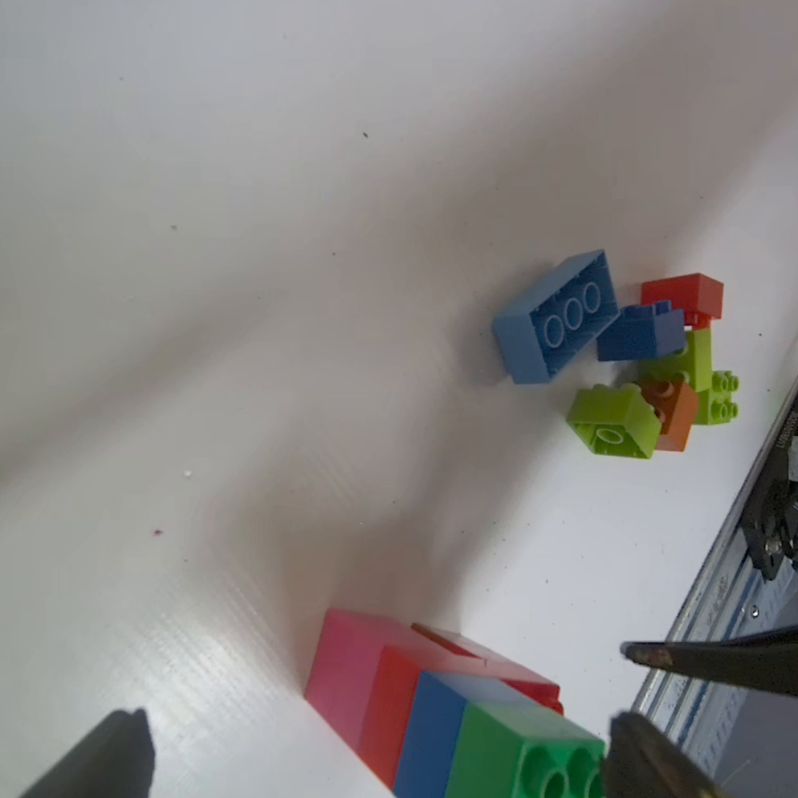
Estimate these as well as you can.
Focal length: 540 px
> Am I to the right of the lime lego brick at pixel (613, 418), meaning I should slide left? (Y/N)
N
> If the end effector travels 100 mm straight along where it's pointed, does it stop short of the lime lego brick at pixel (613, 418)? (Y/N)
Y
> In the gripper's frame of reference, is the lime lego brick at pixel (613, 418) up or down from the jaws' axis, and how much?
22 mm down
